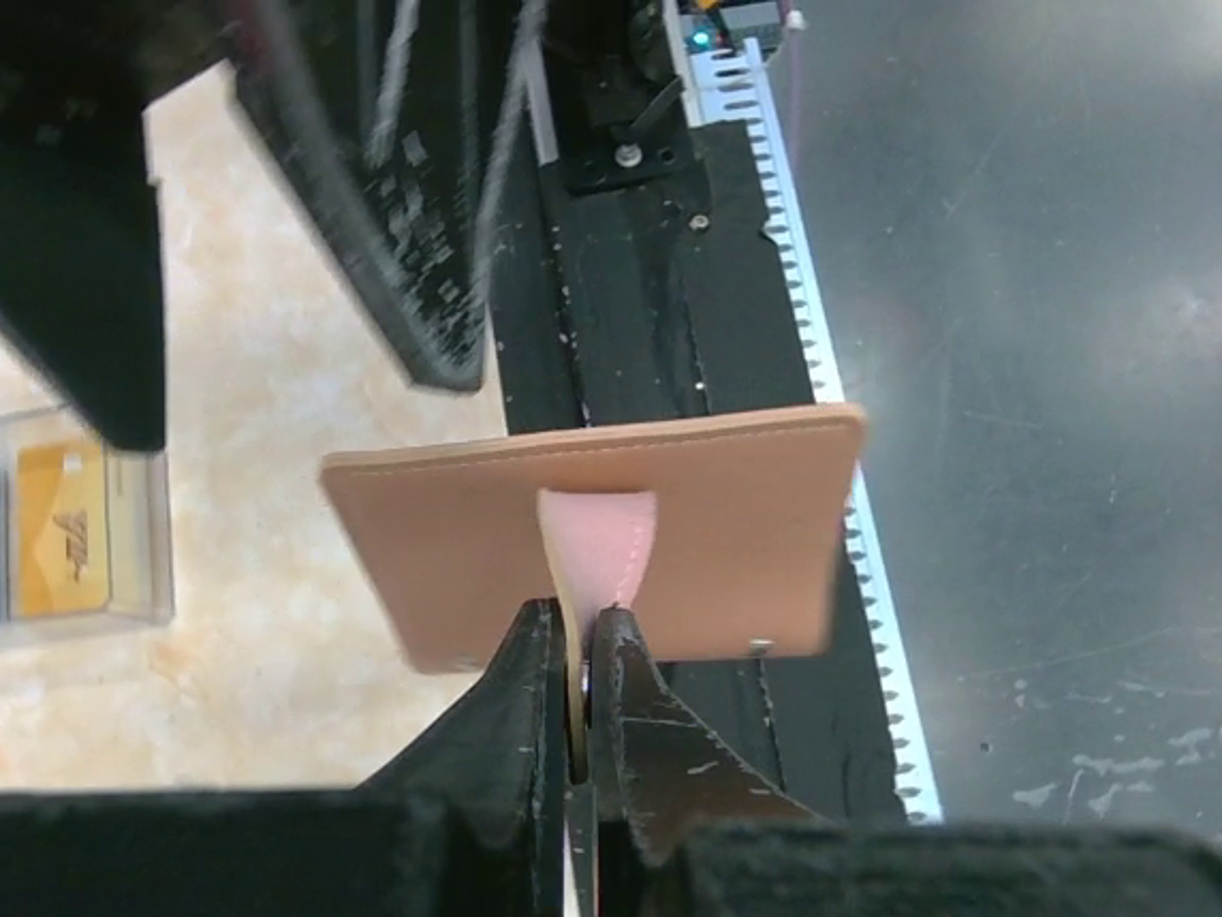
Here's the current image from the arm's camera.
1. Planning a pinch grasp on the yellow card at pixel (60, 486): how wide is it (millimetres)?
44 mm, roughly.
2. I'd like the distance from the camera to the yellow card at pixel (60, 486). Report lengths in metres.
Somewhere near 0.435 m.
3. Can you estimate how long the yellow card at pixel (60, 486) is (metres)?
I'd put the yellow card at pixel (60, 486) at 0.081 m.
